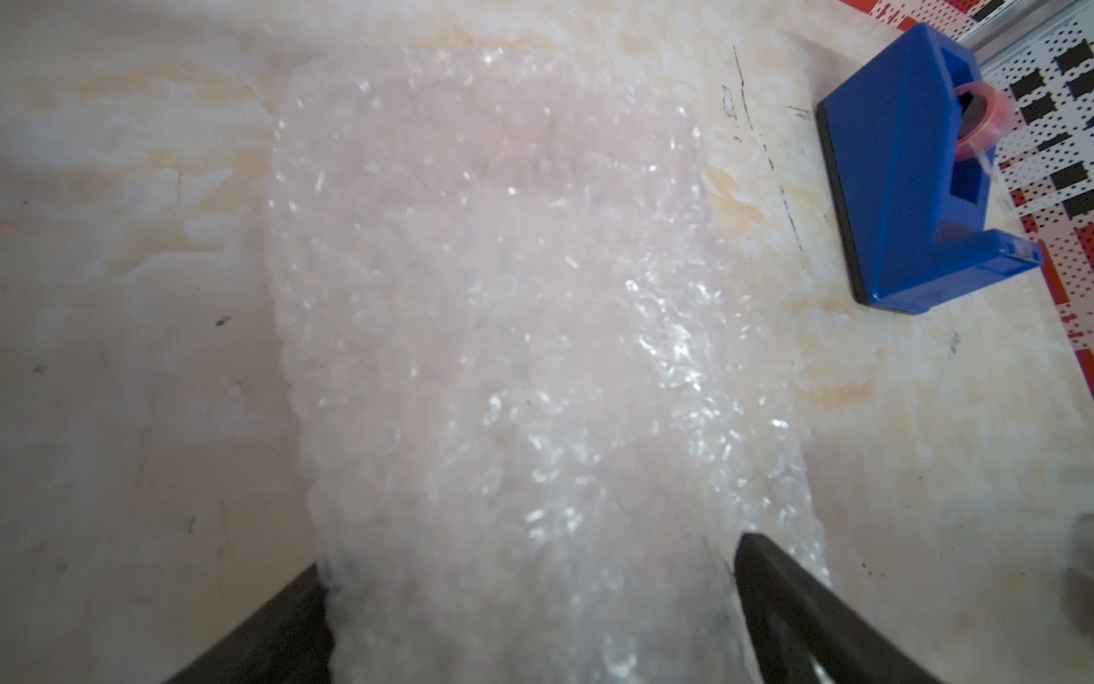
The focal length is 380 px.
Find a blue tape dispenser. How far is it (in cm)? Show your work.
Pixel: (913, 195)
Edges: (899, 37), (954, 298)
Apparent size = √((954 − 899)² + (298 − 37)²) = 267 px
True size ≈ 15.3 cm
Depth = focal length × true size / apparent size = 380 × 15.3 / 267 = 21.8 cm
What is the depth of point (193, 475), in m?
0.110
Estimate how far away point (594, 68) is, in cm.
20.5
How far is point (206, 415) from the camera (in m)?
0.114
